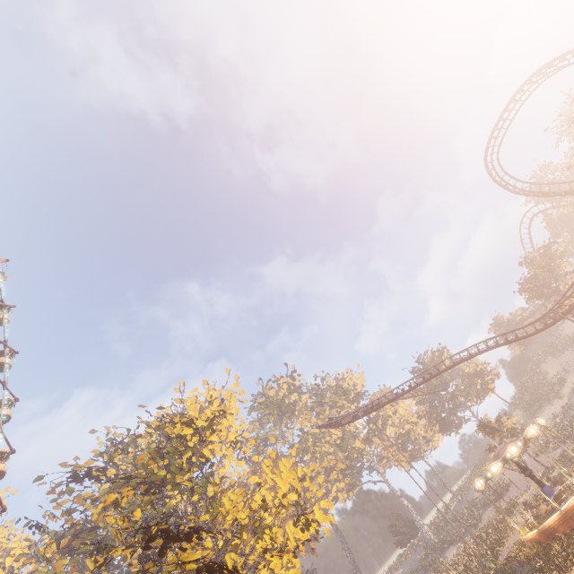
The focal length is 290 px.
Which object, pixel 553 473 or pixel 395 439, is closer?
pixel 553 473

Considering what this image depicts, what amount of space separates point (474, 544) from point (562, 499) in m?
15.5

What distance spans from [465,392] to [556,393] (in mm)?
13608

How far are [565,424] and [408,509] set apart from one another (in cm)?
2872

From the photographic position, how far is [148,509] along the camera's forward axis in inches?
674

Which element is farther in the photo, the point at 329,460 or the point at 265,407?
the point at 265,407

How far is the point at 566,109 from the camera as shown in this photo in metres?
77.5

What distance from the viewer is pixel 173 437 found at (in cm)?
1770

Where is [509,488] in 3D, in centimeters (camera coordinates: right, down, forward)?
(2958, 2673, 3809)

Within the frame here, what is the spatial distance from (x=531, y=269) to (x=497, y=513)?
32.6m

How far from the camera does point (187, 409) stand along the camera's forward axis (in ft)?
64.4

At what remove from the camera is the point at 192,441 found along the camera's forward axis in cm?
1836

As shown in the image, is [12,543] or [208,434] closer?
[208,434]

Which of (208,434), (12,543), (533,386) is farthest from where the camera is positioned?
(533,386)

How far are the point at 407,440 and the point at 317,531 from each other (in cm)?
5241

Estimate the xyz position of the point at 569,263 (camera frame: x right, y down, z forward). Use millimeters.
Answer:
(43135, -3623, 43750)

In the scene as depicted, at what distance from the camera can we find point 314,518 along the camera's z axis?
50.8 ft

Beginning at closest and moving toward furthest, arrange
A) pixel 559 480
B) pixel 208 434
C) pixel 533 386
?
1. pixel 208 434
2. pixel 559 480
3. pixel 533 386

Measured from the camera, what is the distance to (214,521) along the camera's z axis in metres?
19.2

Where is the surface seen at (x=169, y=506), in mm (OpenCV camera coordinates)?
(-6986, 12989, 17000)

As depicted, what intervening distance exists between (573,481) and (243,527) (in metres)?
21.2

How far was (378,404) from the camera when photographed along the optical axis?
34.4 metres

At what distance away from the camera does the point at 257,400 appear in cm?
6681
